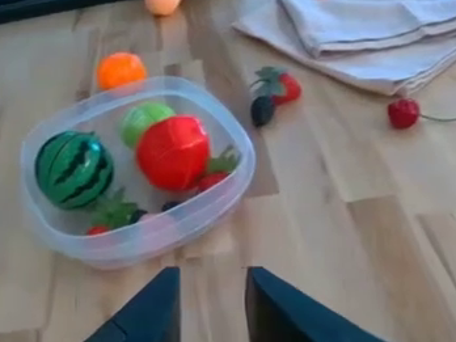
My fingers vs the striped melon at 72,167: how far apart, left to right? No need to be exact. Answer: I'd say 9 cm to the left.
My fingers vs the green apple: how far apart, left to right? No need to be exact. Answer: I'd say 3 cm to the left.
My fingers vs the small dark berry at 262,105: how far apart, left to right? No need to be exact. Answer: I'd say 6 cm to the right.
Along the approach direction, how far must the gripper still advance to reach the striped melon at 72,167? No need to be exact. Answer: The striped melon at 72,167: 20 cm.
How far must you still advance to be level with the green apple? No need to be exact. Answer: I'd say 27 cm.
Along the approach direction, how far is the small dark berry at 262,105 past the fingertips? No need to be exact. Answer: Roughly 30 cm.
